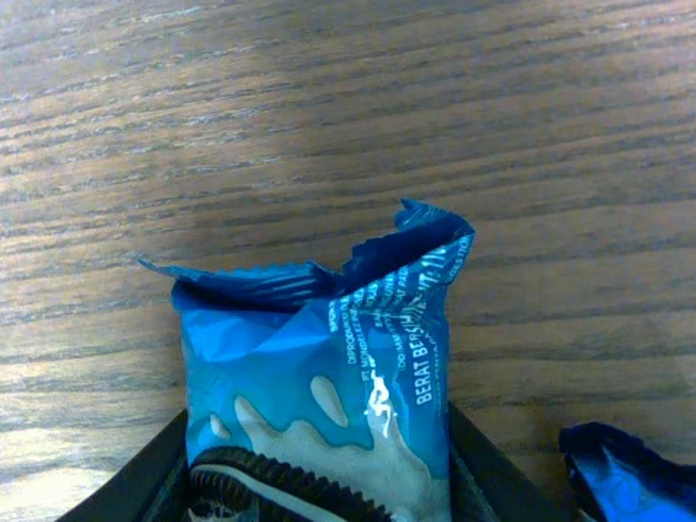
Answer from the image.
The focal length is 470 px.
- deeper of the spot at (386, 485) and the spot at (634, 157): spot at (634, 157)
- depth to the spot at (380, 438) (centimeters): 6.3
- dist the spot at (115, 106) to the spot at (380, 438) (centimeters): 9.5
- distance between the spot at (567, 208) and the spot at (418, 99) (centimeters): 3.9
- the spot at (567, 208) observed depth (centimeters): 10.2
